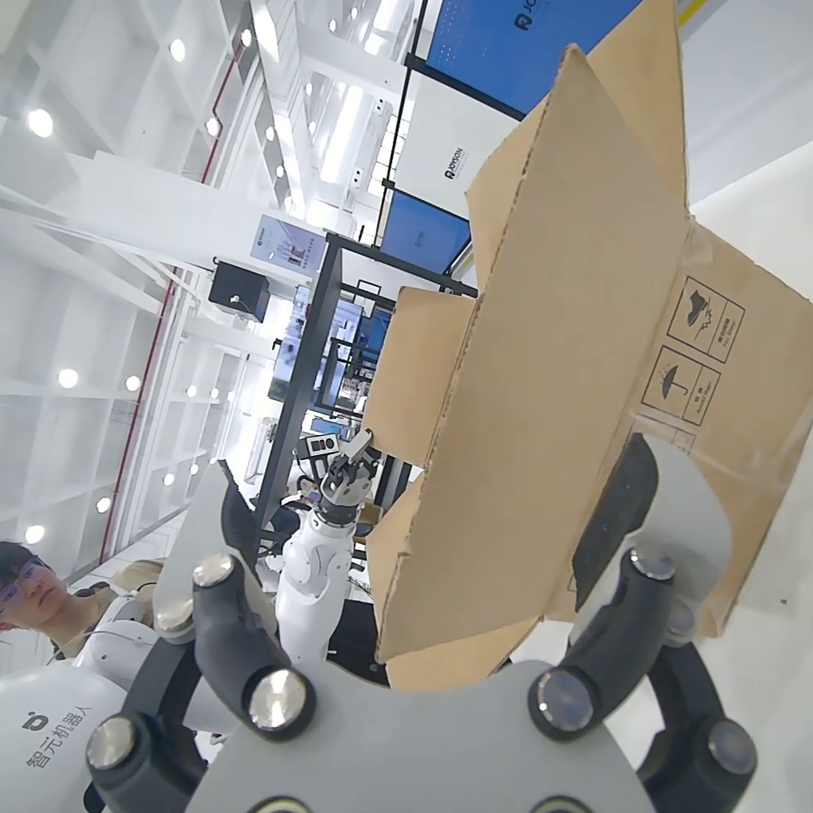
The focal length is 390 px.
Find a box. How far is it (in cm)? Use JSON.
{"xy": [613, 316], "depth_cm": 17.9}
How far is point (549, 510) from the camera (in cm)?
19.5
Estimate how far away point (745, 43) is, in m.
1.174
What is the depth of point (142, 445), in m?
5.235
